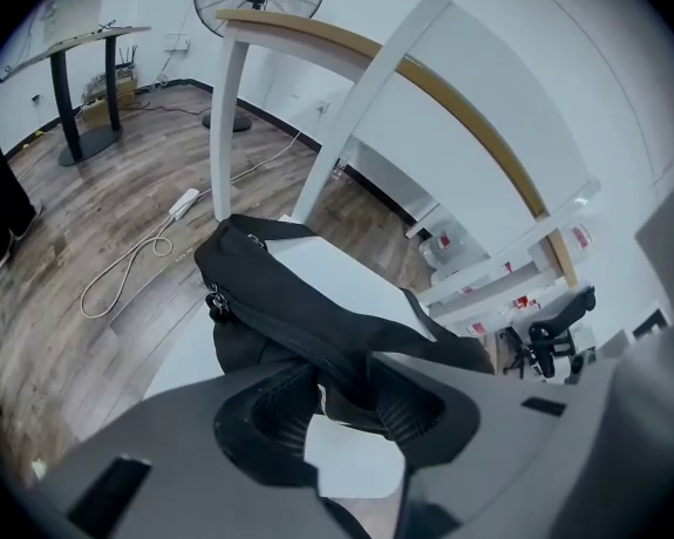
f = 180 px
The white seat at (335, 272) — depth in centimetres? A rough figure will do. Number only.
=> 33
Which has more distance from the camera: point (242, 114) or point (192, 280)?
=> point (242, 114)
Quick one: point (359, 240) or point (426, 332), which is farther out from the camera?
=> point (359, 240)
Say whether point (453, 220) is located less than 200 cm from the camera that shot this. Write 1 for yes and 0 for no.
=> 1
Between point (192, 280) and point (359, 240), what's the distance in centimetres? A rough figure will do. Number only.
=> 90
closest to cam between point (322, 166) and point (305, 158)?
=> point (322, 166)
